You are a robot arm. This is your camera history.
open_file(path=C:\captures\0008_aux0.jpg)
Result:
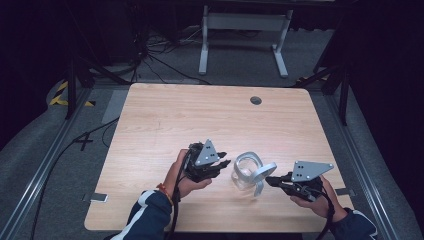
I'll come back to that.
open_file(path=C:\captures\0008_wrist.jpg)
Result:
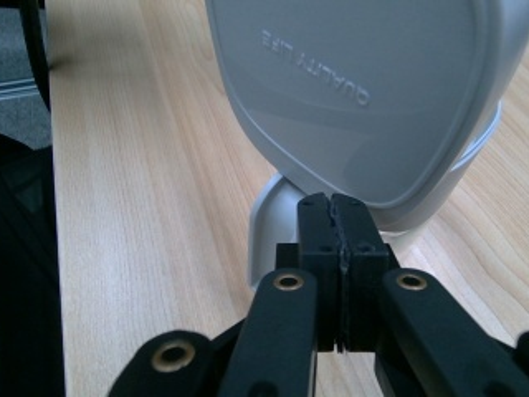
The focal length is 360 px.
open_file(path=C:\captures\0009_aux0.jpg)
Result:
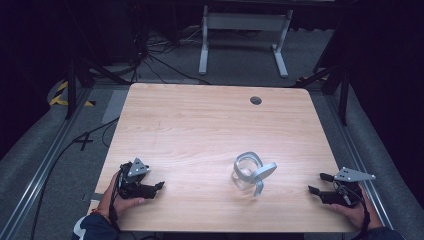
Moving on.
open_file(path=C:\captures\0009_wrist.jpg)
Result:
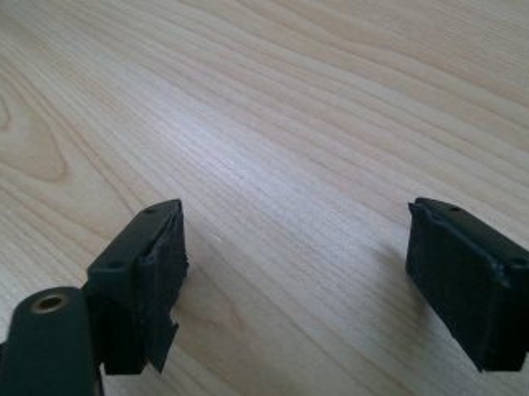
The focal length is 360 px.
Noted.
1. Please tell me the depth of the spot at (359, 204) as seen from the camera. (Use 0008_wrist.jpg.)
4 inches
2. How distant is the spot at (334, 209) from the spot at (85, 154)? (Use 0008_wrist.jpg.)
9 inches
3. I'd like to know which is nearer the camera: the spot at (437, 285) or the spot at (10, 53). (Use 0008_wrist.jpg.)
the spot at (437, 285)
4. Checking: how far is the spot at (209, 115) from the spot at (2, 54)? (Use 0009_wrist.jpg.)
4 inches
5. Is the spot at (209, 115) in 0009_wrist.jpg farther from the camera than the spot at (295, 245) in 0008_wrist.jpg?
yes
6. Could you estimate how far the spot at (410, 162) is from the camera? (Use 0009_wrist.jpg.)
5 inches
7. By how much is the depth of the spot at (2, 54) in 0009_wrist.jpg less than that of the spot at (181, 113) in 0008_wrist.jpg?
5 inches
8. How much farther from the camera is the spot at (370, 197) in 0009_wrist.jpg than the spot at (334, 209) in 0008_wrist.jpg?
1 inch
